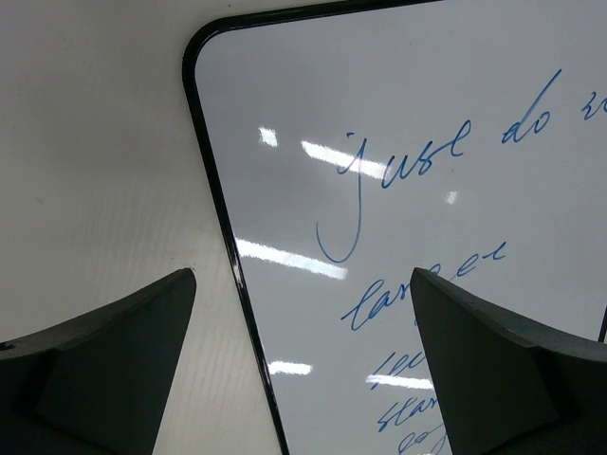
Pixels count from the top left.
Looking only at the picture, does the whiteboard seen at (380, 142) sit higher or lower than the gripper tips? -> Higher
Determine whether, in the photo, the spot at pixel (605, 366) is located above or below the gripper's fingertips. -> Below
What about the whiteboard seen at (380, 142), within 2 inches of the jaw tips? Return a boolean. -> False
